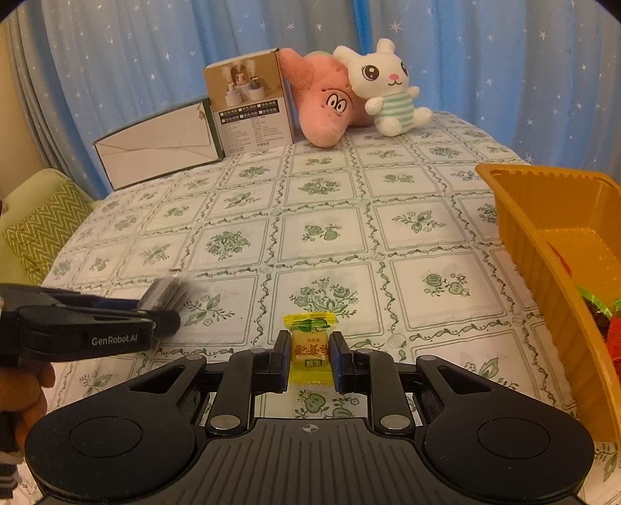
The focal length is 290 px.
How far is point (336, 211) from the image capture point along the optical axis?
31.0cm

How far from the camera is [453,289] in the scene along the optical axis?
0.21 m

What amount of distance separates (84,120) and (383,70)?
3.979ft

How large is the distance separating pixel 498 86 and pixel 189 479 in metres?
0.87

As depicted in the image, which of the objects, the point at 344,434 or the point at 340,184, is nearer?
the point at 344,434

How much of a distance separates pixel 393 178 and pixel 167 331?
1.005ft

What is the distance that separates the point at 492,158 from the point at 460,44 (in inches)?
16.42

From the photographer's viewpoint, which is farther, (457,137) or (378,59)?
(457,137)

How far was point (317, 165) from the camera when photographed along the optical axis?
0.41m

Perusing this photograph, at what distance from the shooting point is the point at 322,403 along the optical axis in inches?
6.59

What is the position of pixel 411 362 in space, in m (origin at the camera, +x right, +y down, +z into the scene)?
(0.067, 0.061, 0.176)

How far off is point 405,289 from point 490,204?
173mm

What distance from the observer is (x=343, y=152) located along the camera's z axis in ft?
1.40

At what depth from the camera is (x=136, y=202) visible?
44.4 centimetres

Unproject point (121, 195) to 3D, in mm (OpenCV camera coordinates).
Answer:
(-384, -151, 493)

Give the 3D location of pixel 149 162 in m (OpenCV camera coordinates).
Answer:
(-0.315, -0.211, 0.485)

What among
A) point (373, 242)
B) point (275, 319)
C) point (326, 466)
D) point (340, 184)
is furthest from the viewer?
point (340, 184)

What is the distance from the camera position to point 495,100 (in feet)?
1.82

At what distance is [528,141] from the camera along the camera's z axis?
58.2 cm

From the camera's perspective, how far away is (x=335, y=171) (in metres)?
0.38

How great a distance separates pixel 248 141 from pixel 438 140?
13.44 inches

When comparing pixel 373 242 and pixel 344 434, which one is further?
pixel 373 242

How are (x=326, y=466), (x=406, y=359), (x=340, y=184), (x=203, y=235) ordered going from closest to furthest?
(x=326, y=466) → (x=406, y=359) → (x=203, y=235) → (x=340, y=184)
